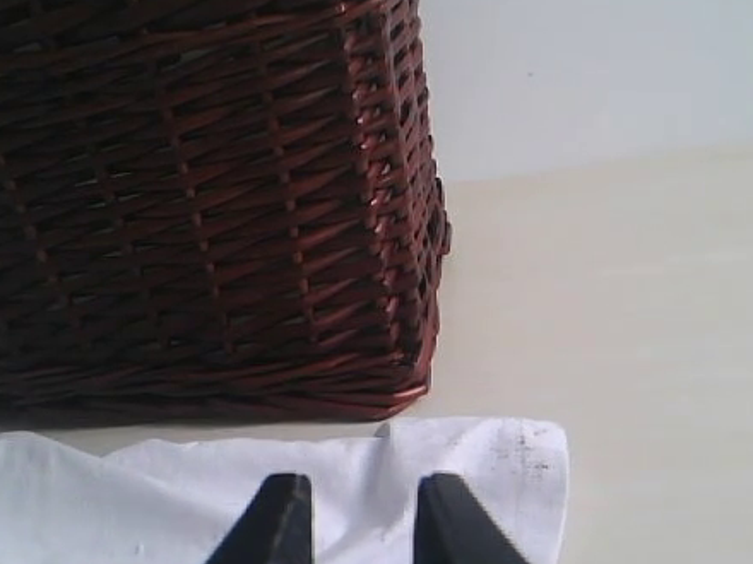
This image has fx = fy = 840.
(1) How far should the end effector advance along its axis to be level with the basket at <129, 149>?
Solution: 27cm.
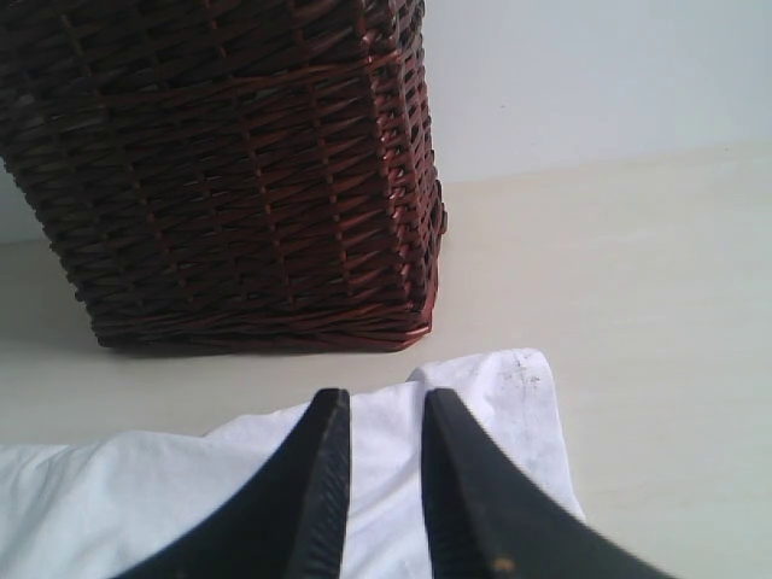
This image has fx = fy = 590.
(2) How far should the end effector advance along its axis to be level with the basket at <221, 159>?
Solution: 27cm.
